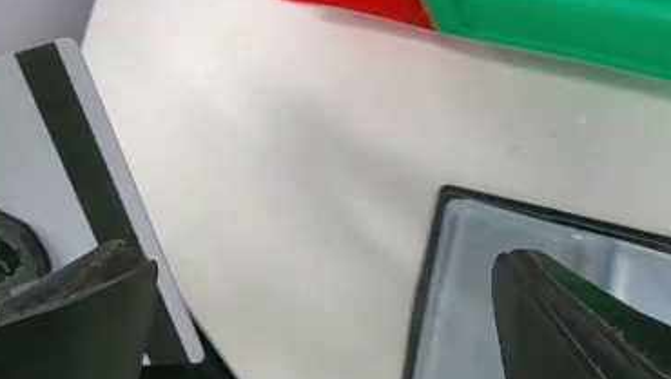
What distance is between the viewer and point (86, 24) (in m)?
0.700

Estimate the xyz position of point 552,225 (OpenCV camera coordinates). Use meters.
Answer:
(0.079, 0.013, 0.288)

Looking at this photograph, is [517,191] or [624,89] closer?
[624,89]

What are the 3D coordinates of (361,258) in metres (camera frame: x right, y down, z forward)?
(0.012, 0.033, 0.375)

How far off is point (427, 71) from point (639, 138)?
10.9 centimetres

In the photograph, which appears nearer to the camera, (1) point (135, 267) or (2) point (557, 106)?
(1) point (135, 267)

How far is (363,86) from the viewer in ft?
1.265

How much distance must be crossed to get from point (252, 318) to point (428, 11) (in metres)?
0.214

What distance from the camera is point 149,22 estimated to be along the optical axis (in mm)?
571

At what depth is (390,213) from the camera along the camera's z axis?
0.363 meters

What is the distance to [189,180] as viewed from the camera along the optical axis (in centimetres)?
50.6

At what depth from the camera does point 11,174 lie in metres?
0.194

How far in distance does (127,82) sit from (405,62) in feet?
0.973

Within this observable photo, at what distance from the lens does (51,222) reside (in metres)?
0.196

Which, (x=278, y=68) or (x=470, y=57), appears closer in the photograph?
(x=470, y=57)

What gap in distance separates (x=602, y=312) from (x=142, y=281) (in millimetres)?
79

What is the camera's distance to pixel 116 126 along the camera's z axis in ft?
1.964

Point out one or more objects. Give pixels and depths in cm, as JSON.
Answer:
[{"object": "card", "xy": [46, 140], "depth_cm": 18.5}]
